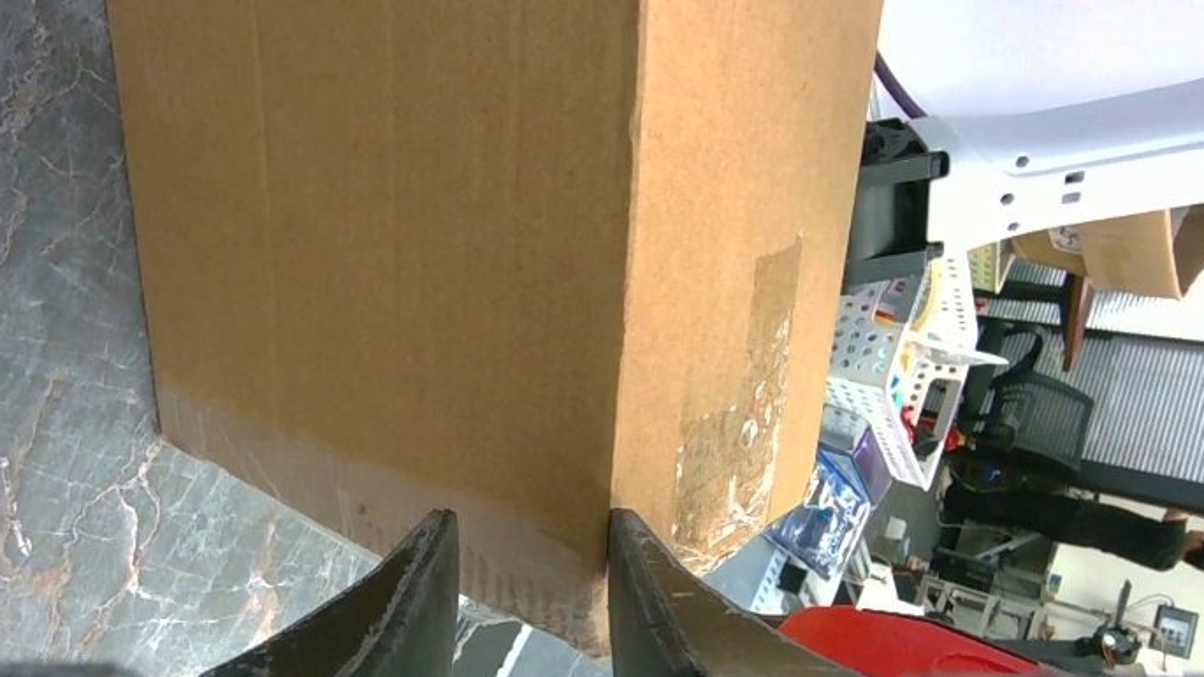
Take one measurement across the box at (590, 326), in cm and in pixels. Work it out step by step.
True size: about 21.1 cm
Edge pixels: (148, 326), (832, 326)
Apparent size = 832 - 148 = 684 px
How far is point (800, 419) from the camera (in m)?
0.211
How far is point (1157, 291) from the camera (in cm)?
85.9
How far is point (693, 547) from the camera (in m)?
0.173
